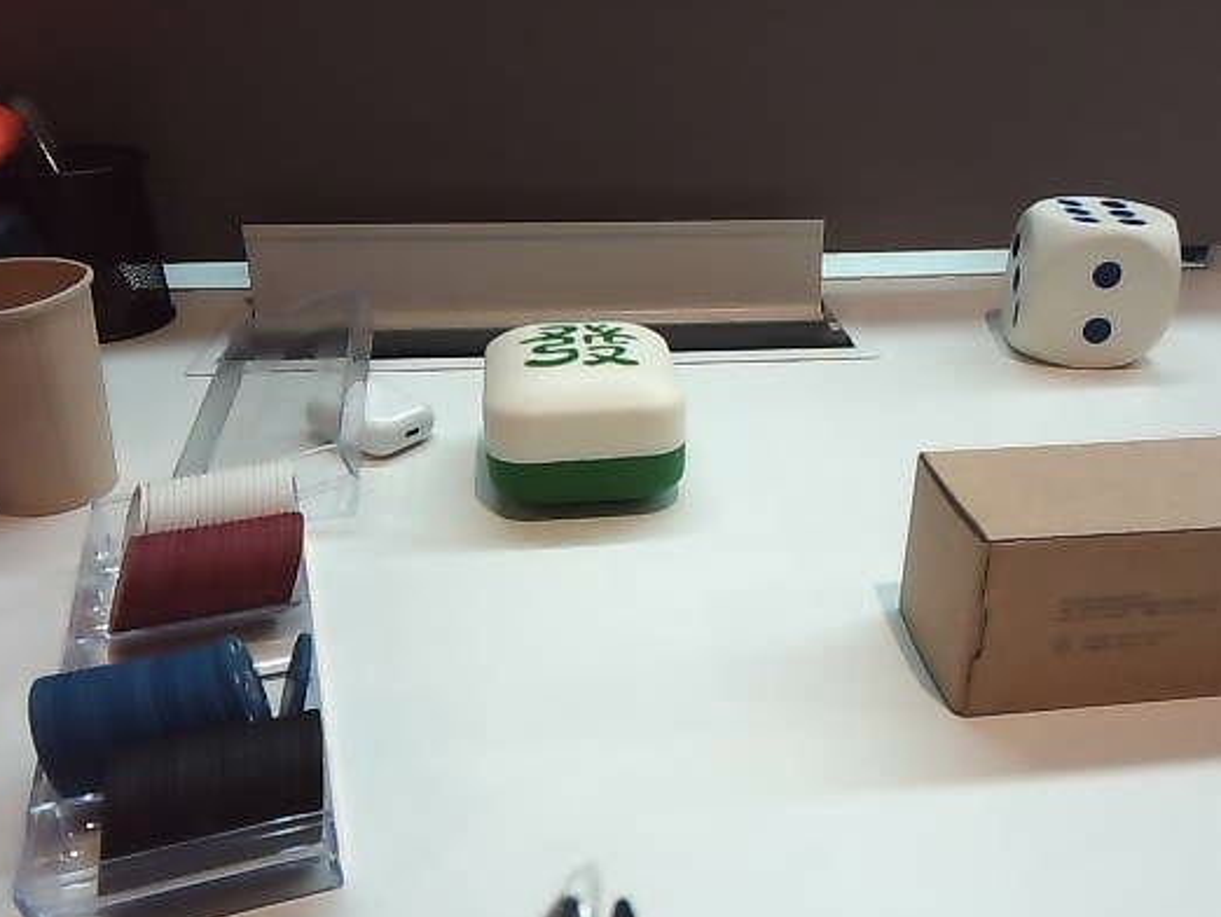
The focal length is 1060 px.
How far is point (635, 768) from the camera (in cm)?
32.9
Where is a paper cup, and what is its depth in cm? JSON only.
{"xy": [22, 380], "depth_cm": 42.7}
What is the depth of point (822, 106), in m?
0.689
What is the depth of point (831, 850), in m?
0.301
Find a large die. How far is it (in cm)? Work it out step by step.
Pixel: (1091, 277)
Opposite edges: (1084, 367), (1102, 197)
Apparent span = √((1102 − 1084)² + (367 − 197)²) = 171 px
Actual span ≈ 10.3 cm
Distance = focal length × actual span ÷ apparent span = 1060 × 10.3 ÷ 171 = 63.8 cm
